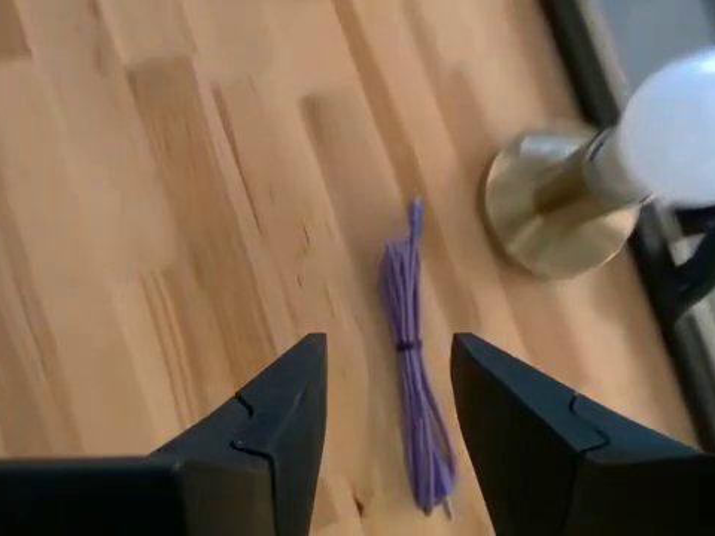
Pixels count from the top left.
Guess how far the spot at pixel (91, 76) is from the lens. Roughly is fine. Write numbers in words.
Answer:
twenty-seven centimetres
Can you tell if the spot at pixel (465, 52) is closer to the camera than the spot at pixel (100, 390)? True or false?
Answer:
false
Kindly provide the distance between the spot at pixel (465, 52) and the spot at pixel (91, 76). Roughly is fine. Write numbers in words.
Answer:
twenty-three centimetres
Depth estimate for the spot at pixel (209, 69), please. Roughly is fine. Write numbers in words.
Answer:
twenty-nine centimetres
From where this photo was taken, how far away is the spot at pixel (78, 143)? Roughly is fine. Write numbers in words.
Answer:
twenty-seven centimetres
